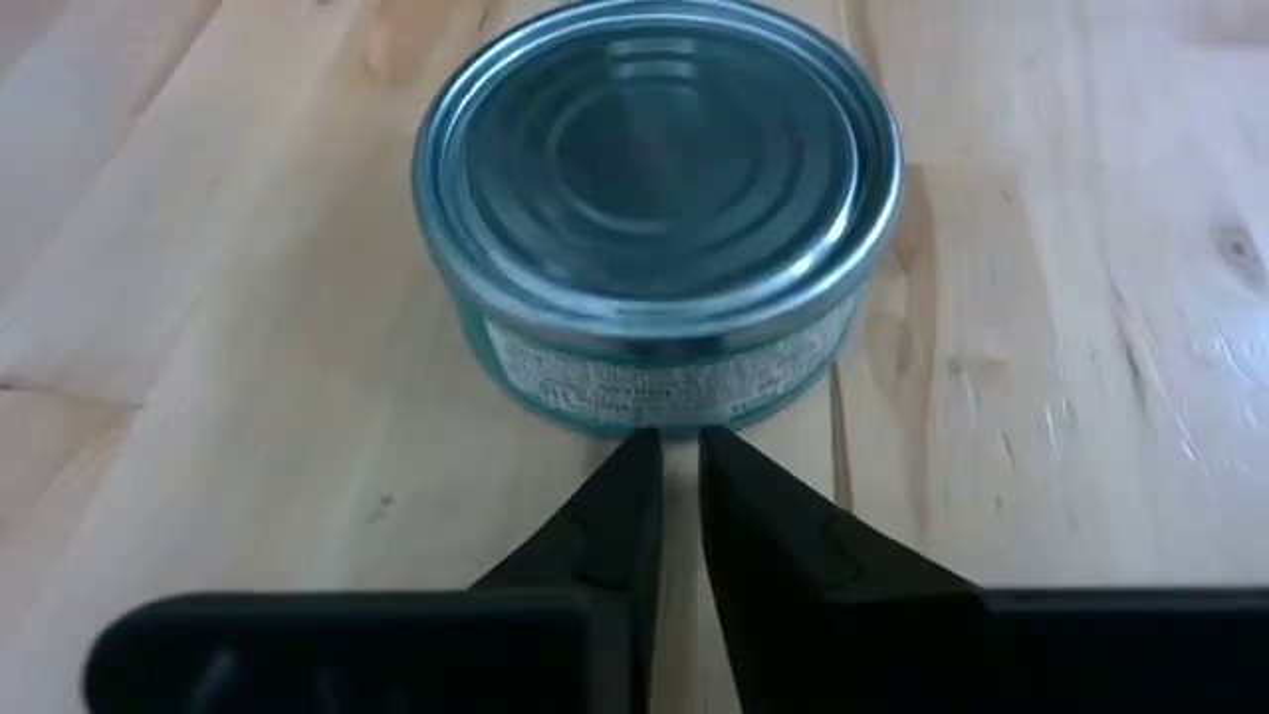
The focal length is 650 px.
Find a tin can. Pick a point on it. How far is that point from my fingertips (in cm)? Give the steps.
Where the fingertips would meet: pixel (693, 462), depth ~ 10.9 cm
Tin can: pixel (659, 151), depth ~ 10.9 cm
Forward = object depth - fingertip depth = 10.9 - 10.9 = 0.0 cm
Right of the fingertips ~ -0.6 cm
Down from the fingertips ~ -5.2 cm
Distance = sqrt(forward**2 + right**2 + down**2) = sqrt(0.0**2 + (-0.6)**2 + (-5.2)**2) = 5.2 cm
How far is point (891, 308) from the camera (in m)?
0.129
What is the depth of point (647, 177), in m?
0.107
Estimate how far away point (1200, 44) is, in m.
0.163
